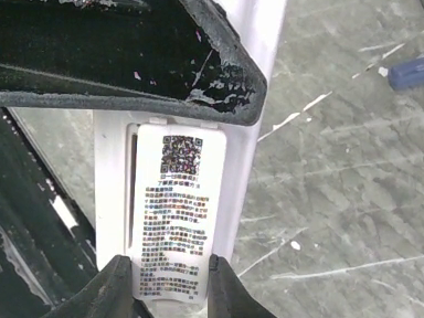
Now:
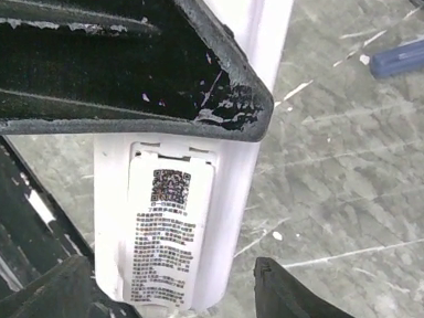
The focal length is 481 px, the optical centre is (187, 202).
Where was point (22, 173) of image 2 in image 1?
[48, 179]
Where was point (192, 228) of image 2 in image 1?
[205, 201]
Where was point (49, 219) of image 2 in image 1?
[71, 224]
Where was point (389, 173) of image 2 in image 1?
[408, 184]
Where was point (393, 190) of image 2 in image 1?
[413, 201]
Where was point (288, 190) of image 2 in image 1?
[307, 200]
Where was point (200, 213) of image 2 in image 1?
[213, 186]
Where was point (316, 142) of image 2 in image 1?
[335, 153]
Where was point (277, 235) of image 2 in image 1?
[295, 245]
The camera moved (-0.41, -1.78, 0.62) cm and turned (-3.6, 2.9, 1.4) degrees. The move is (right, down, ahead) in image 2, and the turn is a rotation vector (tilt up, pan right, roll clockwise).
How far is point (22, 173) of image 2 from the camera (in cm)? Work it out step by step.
Match in image 1: (48, 179)
Lens distortion: small
With the camera's turn undone = (48, 179) rotated by (3.6, -2.9, -1.4) degrees = (20, 152)
Disparity in y = 152 - 173 = -21 px
Pixels from centre = 152 - 202 = -50 px
Depth = (focal length · move down - pixels from centre · move ahead) / disparity = (481 · (-1.78) - (-50) · 0.62) / (-21) = (-856.18 - (-31)) / (-21) = -825.18 / (-21) = 39.3 cm
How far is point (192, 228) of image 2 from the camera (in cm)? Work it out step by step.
Match in image 1: (205, 201)
Lens distortion: small
With the camera's turn undone = (205, 201) rotated by (3.6, -2.9, -1.4) degrees = (180, 171)
Disparity in y = 171 - 228 = -57 px
Pixels from centre = 171 - 202 = -31 px
Depth = (focal length · move down - pixels from centre · move ahead) / disparity = (481 · (-1.78) - (-31) · 0.62) / (-57) = (-856.18 - (-19.22)) / (-57) = -836.96 / (-57) = 14.7 cm
